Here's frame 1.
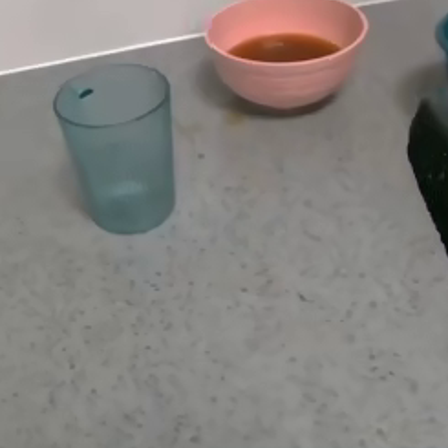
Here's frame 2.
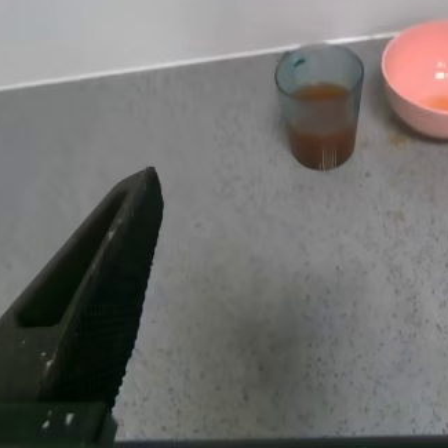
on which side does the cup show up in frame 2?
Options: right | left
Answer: right
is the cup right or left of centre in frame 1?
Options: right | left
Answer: left
